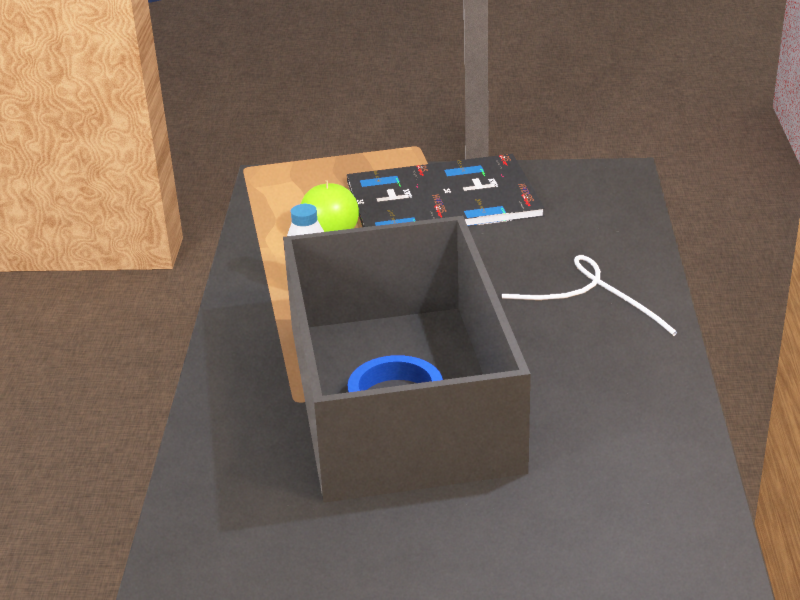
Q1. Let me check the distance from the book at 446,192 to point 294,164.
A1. Around 24 centimeters.

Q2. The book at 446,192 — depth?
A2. Around 173 centimeters.

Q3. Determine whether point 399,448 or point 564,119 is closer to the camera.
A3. Point 399,448.

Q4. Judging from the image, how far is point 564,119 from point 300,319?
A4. Around 246 centimeters.

